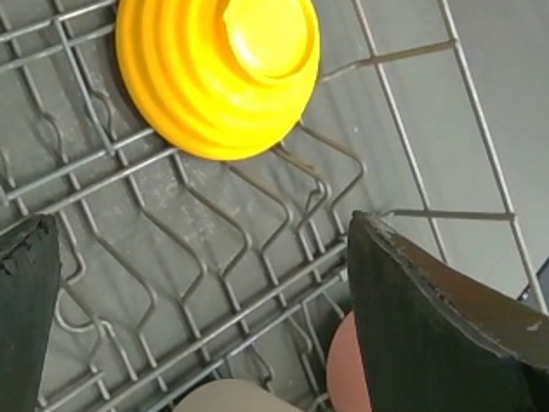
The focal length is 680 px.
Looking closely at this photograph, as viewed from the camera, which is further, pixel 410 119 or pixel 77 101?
pixel 410 119

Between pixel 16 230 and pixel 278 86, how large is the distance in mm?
224

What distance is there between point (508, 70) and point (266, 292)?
274 mm

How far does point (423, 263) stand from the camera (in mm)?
116

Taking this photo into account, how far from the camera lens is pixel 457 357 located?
0.290 feet

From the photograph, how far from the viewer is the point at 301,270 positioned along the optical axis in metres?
0.412

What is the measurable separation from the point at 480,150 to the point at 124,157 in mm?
285

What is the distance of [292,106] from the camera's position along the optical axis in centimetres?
36.4

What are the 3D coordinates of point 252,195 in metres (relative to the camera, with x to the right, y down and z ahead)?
(-0.013, -0.007, 0.395)

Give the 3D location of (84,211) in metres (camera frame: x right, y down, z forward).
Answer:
(-0.095, 0.003, 0.332)

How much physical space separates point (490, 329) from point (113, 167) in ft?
0.913

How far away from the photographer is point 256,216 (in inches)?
15.63

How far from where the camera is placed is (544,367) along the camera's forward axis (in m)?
0.072

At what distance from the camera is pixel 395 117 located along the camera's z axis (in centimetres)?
43.3

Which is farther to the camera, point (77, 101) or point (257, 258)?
point (257, 258)

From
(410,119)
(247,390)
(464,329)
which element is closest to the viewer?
(464,329)

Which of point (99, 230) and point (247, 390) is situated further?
point (247, 390)

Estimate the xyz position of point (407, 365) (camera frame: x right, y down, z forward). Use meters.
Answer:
(0.020, 0.024, 0.110)

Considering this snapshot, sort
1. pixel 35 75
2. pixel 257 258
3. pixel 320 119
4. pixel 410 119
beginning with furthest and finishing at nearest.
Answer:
pixel 410 119 > pixel 320 119 > pixel 257 258 > pixel 35 75

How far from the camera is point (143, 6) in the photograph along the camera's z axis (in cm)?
32.5

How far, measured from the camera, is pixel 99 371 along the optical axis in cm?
34.0

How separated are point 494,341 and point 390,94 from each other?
0.353 m

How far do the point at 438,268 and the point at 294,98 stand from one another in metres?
0.254
